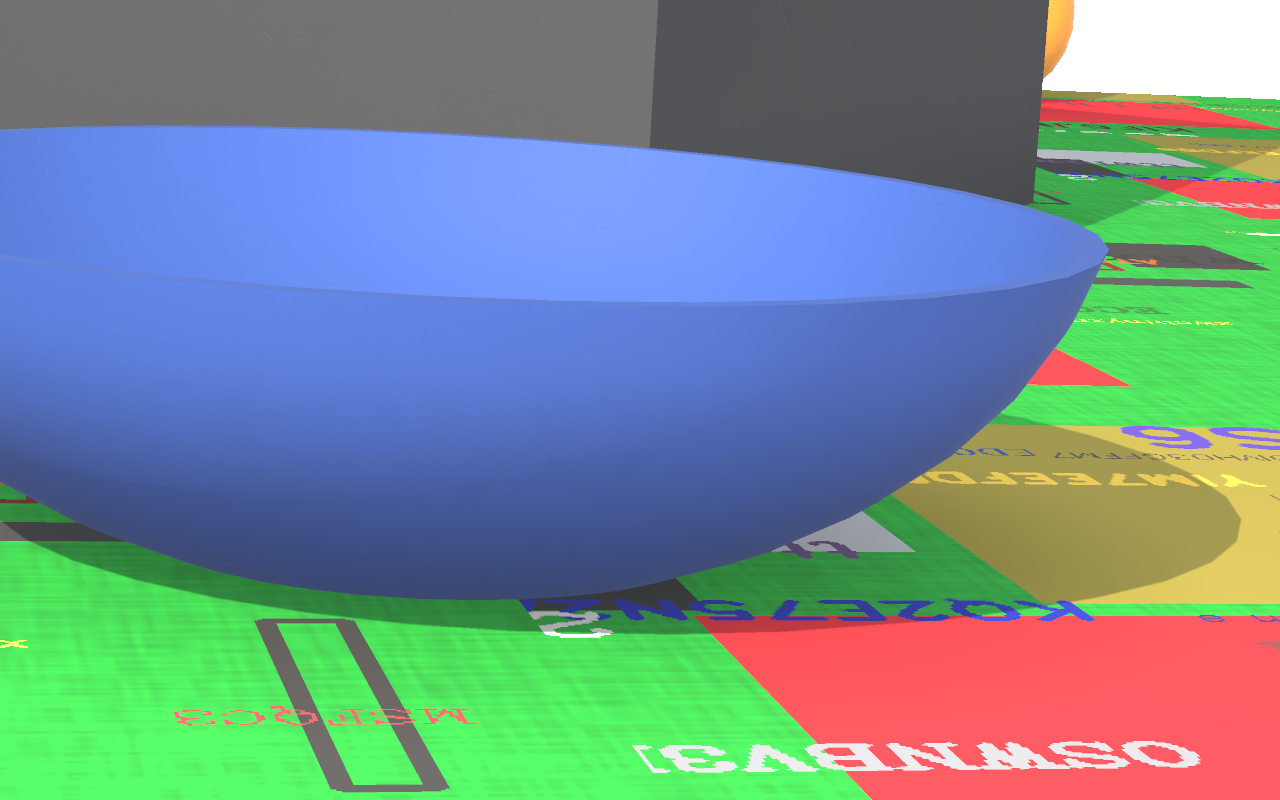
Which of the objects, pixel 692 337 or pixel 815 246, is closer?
pixel 692 337

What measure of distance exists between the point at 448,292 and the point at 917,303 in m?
0.156

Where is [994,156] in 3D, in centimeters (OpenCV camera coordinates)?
(9.2, -6.3, 86.0)

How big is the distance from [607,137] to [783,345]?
250 millimetres

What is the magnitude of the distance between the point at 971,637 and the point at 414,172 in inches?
6.19

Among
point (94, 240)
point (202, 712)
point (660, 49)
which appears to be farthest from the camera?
point (660, 49)

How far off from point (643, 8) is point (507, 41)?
1.12 inches

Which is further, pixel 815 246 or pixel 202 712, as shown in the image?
pixel 815 246

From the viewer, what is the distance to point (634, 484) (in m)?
0.387

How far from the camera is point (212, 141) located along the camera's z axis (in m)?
0.528

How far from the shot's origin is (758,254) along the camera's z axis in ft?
1.710

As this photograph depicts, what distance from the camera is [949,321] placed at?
0.393m

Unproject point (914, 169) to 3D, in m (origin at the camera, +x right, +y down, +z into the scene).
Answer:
(0.066, -0.055, 0.791)

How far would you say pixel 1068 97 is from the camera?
1269 mm

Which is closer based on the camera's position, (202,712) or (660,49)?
(202,712)

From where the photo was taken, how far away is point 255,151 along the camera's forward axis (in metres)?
0.531

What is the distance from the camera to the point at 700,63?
642mm

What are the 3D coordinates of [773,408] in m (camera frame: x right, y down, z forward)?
(0.015, 0.001, 0.384)

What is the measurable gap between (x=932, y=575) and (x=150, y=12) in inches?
10.43

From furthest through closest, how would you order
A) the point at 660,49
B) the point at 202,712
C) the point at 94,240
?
the point at 660,49 > the point at 94,240 > the point at 202,712

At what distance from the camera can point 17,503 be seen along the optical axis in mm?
463

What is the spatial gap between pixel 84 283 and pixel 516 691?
68 millimetres

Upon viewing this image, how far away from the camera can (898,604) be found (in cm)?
43.4
